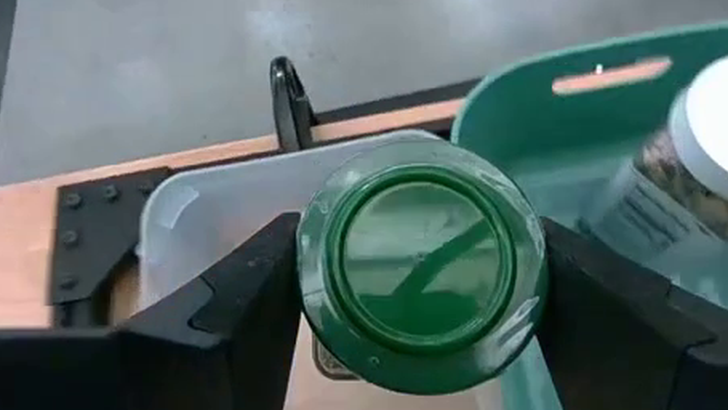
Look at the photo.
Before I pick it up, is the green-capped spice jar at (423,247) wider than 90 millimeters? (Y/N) N
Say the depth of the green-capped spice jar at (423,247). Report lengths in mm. approximately 87 millimeters
